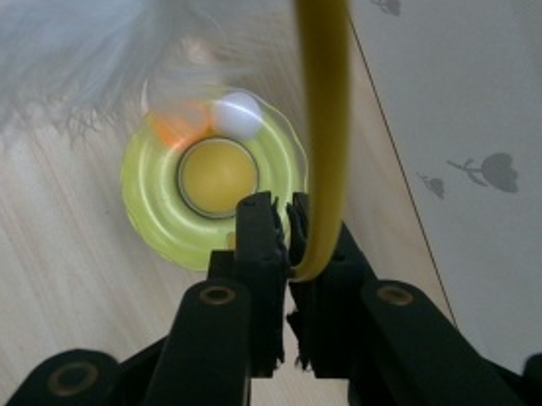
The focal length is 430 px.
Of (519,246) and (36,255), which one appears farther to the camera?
(36,255)

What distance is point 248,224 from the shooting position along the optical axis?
96mm

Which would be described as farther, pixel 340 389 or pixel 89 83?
pixel 340 389

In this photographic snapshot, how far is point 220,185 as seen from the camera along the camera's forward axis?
18.6 cm

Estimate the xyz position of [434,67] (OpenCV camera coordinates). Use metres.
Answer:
(0.075, -0.063, 0.201)

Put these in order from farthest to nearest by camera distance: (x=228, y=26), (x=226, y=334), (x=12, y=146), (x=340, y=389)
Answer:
(x=340, y=389), (x=228, y=26), (x=12, y=146), (x=226, y=334)

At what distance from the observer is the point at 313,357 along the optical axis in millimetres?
82

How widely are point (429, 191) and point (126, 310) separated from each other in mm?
182

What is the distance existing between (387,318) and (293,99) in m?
0.200

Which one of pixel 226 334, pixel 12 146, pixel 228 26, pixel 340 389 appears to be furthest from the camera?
pixel 340 389

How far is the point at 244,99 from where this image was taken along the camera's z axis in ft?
0.620

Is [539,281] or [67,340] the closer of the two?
[539,281]

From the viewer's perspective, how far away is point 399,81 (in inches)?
9.08

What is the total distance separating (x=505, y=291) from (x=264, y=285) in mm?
183

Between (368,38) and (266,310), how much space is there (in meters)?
0.203

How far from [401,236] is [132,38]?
196 millimetres

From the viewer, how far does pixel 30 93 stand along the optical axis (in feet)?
0.710

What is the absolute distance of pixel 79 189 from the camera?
0.739 feet

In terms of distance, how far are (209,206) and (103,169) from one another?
0.080 meters

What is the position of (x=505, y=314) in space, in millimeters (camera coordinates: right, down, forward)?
(120, 58, 226)

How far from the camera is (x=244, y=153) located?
0.619 ft

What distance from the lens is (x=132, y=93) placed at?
0.229m

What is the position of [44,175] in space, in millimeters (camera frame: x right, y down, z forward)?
(-121, -15, 221)
